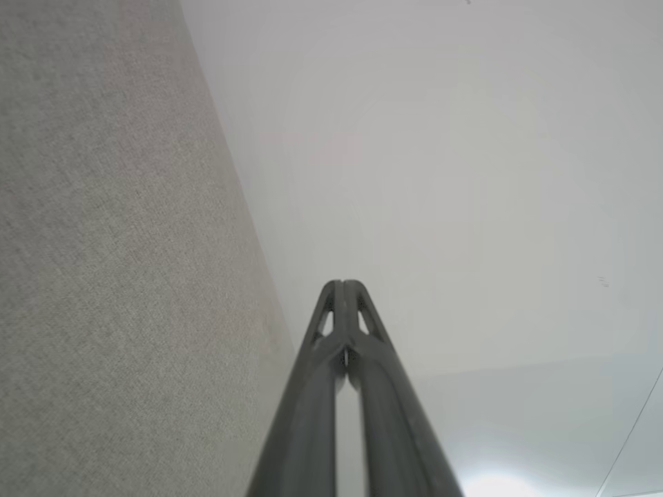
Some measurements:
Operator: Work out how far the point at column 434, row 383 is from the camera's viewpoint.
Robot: ~85.6 cm
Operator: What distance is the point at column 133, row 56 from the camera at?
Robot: ~23.5 cm
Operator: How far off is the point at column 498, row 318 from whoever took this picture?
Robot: ~69.1 cm
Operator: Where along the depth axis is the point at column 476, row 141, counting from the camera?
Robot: ~51.3 cm
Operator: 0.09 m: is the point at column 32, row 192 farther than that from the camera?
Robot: yes
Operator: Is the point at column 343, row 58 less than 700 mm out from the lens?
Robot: yes
